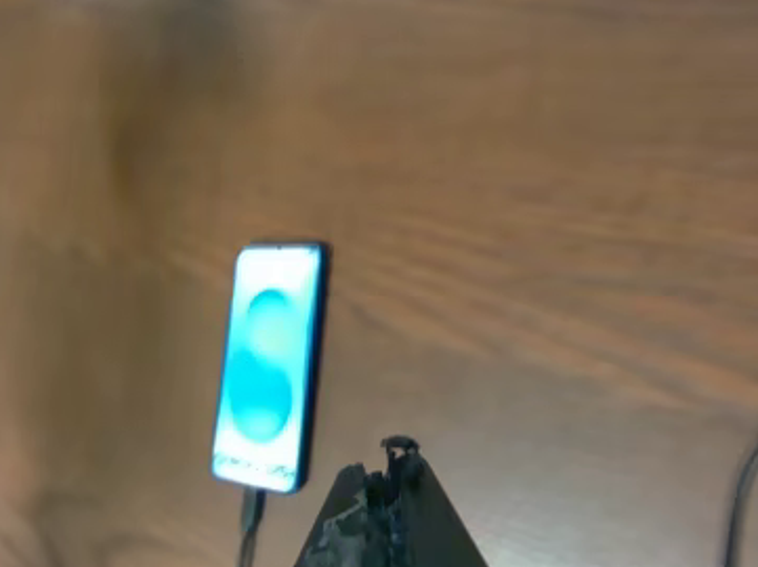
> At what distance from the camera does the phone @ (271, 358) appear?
Around 445 mm.
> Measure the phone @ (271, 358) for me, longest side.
Around 156 mm.
